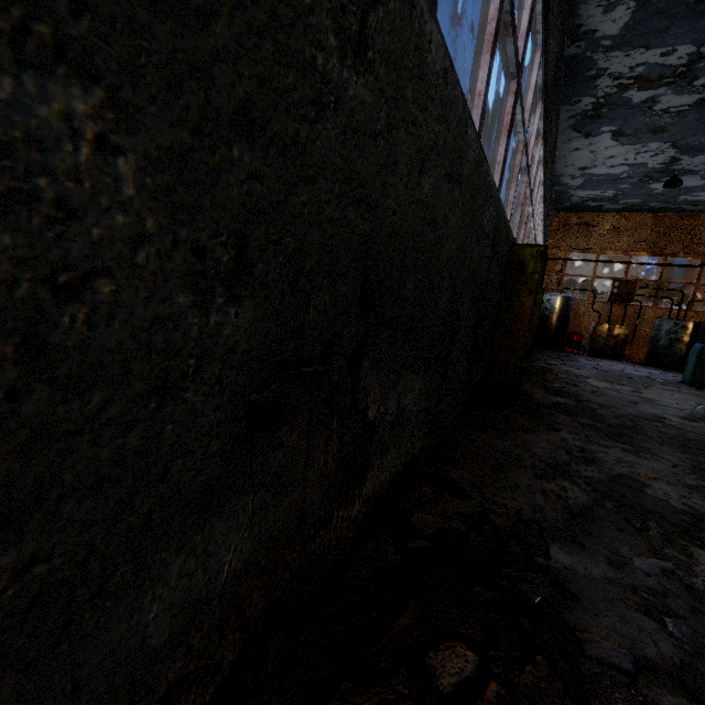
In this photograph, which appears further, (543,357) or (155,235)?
(543,357)

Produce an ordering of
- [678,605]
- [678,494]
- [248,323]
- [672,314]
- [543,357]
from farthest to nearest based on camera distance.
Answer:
[672,314] → [543,357] → [678,494] → [678,605] → [248,323]

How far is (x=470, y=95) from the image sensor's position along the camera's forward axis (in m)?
2.63

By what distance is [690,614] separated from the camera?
6.00 feet

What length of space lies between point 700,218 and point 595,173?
22.7 feet

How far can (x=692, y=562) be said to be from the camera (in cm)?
226

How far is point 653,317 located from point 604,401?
13567 millimetres

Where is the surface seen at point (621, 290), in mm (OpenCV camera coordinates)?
(12726, -2941, 16656)

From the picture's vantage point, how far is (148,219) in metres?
0.63

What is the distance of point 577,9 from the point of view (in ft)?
20.6

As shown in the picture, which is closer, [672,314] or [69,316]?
[69,316]

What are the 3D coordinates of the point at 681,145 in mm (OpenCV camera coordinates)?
(9620, -6042, 10312)

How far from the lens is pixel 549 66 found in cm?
541

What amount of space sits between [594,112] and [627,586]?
11.6 meters

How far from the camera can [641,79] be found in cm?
783

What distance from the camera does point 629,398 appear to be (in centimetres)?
754

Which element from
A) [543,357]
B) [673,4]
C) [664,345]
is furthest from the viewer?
[664,345]

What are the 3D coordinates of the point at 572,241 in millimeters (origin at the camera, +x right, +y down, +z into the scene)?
(11085, -5584, 17781)

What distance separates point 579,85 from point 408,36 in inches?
393

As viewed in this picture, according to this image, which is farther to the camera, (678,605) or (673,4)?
(673,4)

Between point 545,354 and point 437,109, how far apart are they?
14752mm

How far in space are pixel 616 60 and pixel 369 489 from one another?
405 inches

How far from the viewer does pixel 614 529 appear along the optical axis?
2516mm
